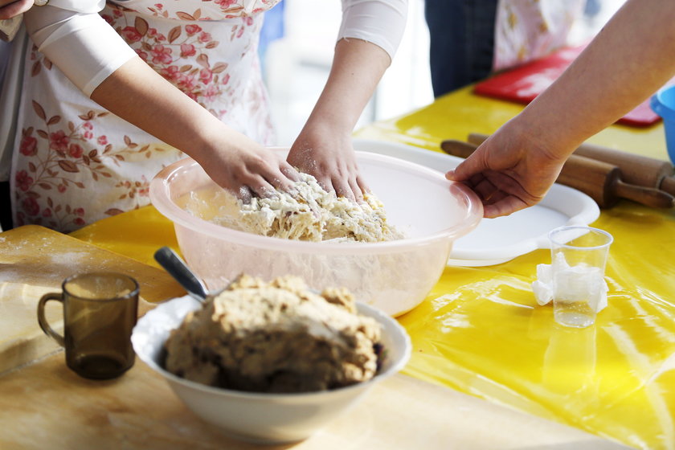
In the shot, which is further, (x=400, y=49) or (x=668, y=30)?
(x=400, y=49)

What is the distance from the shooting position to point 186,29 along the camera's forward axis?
128cm

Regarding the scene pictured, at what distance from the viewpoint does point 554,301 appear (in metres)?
1.02

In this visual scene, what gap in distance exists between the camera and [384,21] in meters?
1.32

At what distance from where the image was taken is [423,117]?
6.35 ft

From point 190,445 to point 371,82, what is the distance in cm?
79

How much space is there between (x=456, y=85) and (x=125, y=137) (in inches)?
57.4

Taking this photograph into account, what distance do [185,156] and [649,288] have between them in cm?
90

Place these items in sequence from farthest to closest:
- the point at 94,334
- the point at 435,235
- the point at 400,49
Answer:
the point at 400,49 → the point at 435,235 → the point at 94,334

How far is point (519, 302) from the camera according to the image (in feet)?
3.52

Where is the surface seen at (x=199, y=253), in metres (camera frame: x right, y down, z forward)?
(-0.19, 0.04, 0.97)

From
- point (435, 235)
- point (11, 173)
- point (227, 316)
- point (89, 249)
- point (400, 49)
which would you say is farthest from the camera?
point (400, 49)

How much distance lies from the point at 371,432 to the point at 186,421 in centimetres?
19

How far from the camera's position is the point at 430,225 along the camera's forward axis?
3.90 ft

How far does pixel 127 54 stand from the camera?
107 cm

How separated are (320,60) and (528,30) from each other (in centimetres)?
238

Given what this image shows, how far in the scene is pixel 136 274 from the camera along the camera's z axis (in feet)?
3.36

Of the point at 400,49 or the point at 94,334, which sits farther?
the point at 400,49

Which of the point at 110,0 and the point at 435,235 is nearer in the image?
the point at 435,235

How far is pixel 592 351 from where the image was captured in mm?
938

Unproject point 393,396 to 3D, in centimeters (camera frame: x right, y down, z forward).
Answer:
(6, 19, 79)

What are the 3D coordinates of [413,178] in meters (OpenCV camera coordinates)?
(0.13, -0.08, 1.23)

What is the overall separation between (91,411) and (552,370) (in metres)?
0.55
